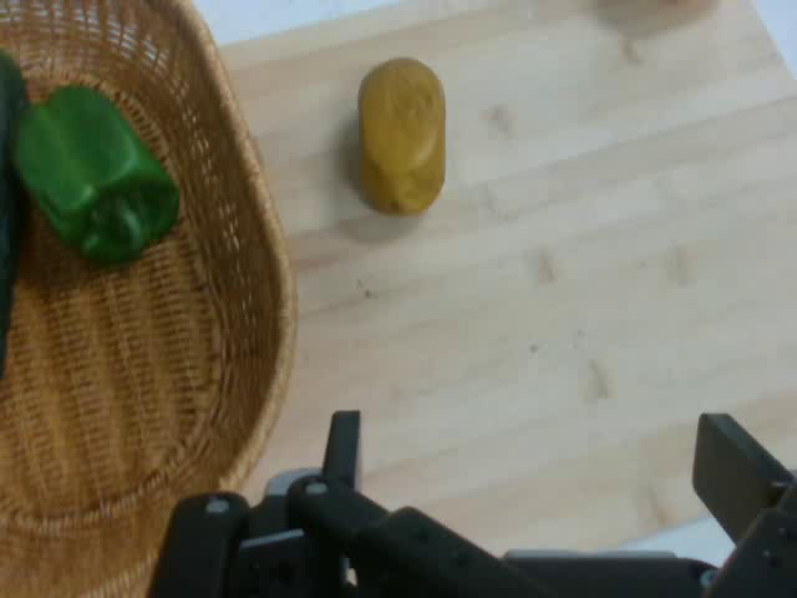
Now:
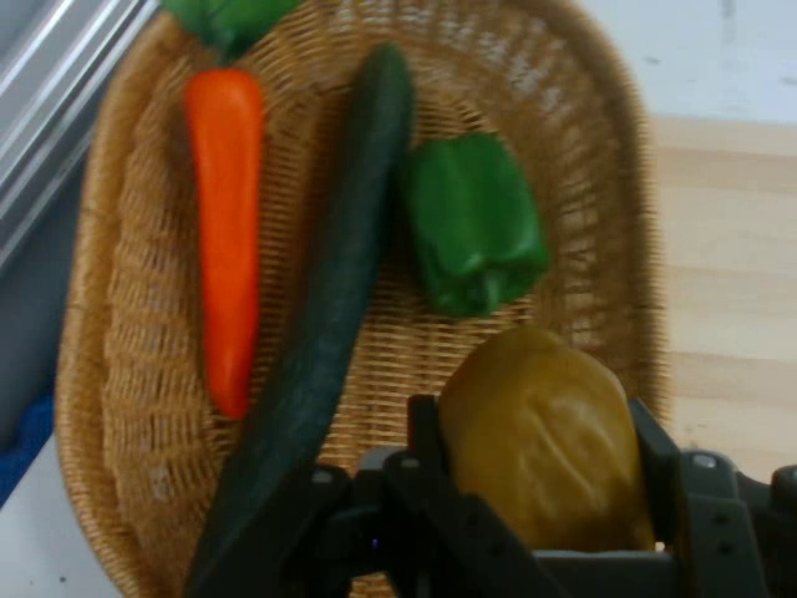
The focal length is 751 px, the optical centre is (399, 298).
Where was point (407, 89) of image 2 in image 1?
[13, 78]
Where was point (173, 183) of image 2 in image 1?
out of view
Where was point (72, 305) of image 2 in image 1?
out of view
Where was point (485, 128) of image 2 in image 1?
[108, 94]
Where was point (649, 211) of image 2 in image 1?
[228, 101]
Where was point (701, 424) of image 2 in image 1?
[379, 282]
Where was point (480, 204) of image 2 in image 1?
[80, 144]
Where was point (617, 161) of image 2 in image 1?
[199, 73]
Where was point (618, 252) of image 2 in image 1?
[226, 149]
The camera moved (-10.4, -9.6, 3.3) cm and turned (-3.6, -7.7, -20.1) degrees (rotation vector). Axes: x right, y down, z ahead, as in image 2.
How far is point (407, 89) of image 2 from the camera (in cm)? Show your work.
Same point in image 1: (13, 78)
Lens distortion: small
Corrected for the turn = (13, 78) rotated by (3.6, 7.7, 20.1) degrees = (226, -61)
Shift in x = 226 - 407 = -181 px
Pixels from centre = 226 - 399 = -173 px
Depth = (focal length × move right - pixels from centre × move ahead) / shift = (751 × (-10.4) - (-173) × 3.3) / (-181) = (-7810.4 - (-570.9)) / (-181) = -7239.5 / (-181) = 40.0 cm
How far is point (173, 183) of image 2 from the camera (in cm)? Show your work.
Same point in image 1: out of view, so can't triangulate
Depth by eye ≈ 39.9 cm
